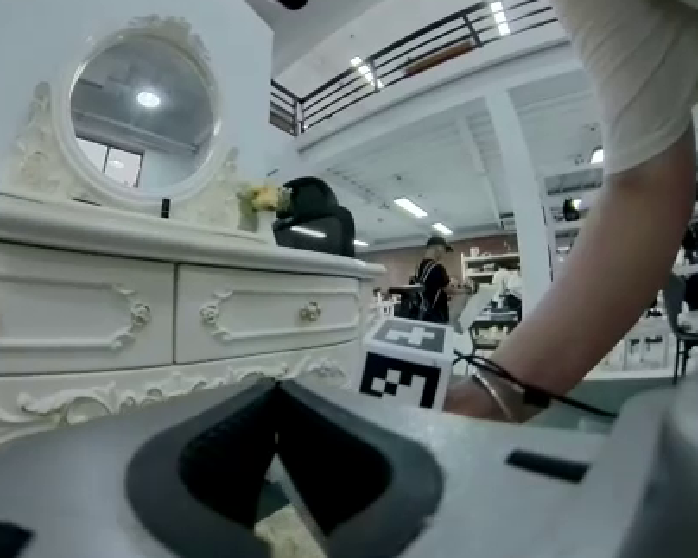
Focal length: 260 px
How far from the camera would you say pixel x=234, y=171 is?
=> 74 cm
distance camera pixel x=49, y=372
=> 13 cm
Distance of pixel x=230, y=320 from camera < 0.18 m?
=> No
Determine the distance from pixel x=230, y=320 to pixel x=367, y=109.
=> 318 cm
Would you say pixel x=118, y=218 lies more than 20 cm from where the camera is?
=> Yes
